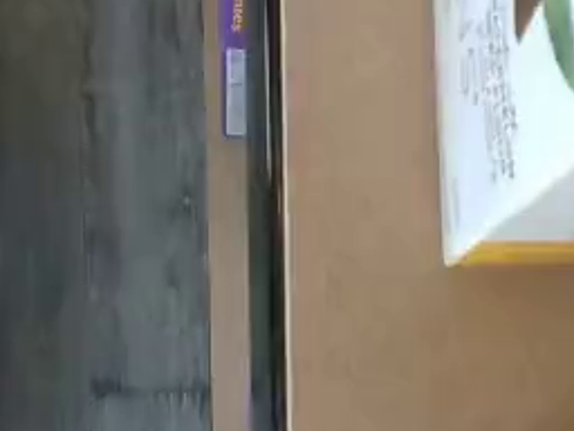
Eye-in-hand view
How much farther from the viewer is point (270,335) than point (514,176)?
A: 79 mm
B: 53 mm
Answer: A
How distant is point (137,326) from point (16,104)?
A: 381 mm
B: 183 mm
Answer: B
Measured from the camera, is point (339,126) farther than point (137,326)?
A: Yes
B: No
Answer: B
camera to point (16,104) distance pls
A: 1514 mm
B: 998 mm
Answer: B
How far is point (176,209) from where the picture was taken?
A: 335 mm
B: 576 mm
C: 991 mm
Answer: C
Please determine how far apart point (270,335) and point (176,209) are.
A: 331 mm
B: 1575 mm
C: 152 mm
D: 722 mm
Answer: D
